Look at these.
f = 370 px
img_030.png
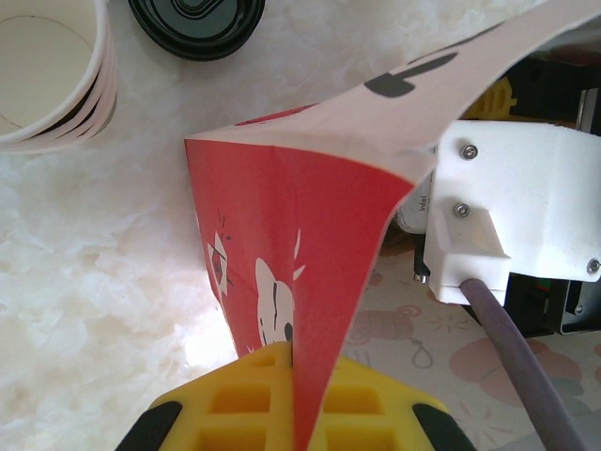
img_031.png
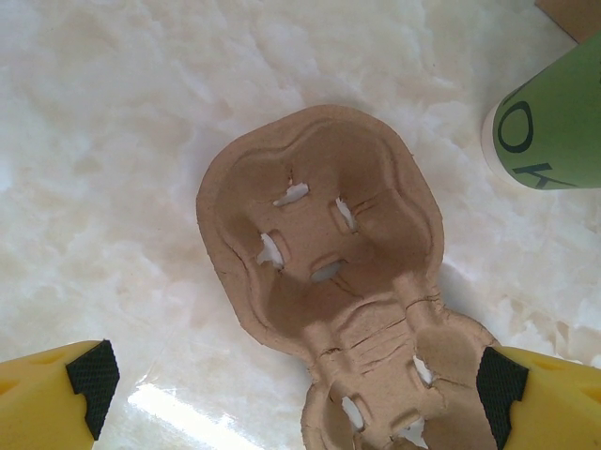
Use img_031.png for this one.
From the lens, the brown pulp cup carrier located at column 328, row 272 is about 8.3 inches away.
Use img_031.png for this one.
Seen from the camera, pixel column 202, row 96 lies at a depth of 8.1 inches.
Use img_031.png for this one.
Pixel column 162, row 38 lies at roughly 8.0 inches from the camera.
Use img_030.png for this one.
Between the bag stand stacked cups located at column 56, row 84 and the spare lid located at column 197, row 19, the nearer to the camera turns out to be the bag stand stacked cups.
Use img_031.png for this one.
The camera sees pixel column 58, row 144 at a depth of 7.6 inches.
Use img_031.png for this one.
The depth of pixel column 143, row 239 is 7.8 inches.
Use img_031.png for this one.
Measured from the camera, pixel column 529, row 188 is 9.3 inches away.
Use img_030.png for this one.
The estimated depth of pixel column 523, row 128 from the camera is 4.8 inches.
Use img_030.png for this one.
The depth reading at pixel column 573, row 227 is 5.1 inches.
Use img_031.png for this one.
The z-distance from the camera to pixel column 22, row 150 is 7.5 inches.
